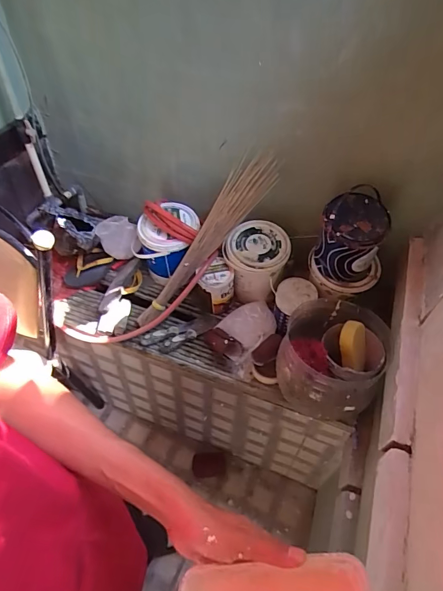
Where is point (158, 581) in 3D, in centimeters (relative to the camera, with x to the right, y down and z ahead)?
(-19.0, 86.1, 124.1)

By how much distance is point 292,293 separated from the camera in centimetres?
104.8

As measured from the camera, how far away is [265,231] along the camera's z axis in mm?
1106

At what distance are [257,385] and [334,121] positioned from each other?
67.8 cm

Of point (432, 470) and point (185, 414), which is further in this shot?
point (185, 414)

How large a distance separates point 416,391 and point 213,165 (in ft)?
2.463

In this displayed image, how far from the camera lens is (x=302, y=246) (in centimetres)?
125.4

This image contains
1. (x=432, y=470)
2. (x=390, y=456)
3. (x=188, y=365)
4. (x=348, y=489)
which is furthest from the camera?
(x=188, y=365)

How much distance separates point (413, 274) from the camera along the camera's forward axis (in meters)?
0.967

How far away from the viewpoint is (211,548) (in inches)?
14.52

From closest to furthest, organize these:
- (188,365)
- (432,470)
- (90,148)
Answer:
(432,470) → (188,365) → (90,148)

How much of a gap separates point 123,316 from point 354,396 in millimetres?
651

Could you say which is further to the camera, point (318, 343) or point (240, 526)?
point (318, 343)

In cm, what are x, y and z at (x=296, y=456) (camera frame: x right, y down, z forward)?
(23.3, 49.9, 125.9)

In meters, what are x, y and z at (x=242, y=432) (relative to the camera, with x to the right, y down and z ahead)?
(0.067, 0.427, 1.268)

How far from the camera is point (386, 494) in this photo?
27.28 inches

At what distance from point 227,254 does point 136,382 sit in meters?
0.522

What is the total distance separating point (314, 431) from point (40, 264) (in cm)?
81.4

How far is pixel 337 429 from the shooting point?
102.4 centimetres

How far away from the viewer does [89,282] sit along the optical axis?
1.248 metres

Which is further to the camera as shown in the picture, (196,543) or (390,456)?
(390,456)

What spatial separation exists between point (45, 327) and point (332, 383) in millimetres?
755

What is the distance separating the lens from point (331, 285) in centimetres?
102.8
